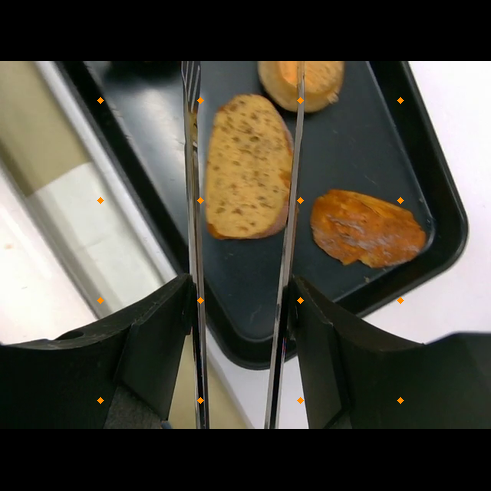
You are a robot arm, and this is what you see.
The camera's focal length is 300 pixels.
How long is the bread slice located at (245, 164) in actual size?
about 11.0 cm

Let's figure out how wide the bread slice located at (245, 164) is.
about 6.5 cm

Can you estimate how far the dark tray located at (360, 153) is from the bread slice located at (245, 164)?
about 10.7 cm

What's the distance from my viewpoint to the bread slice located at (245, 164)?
about 23.2 cm

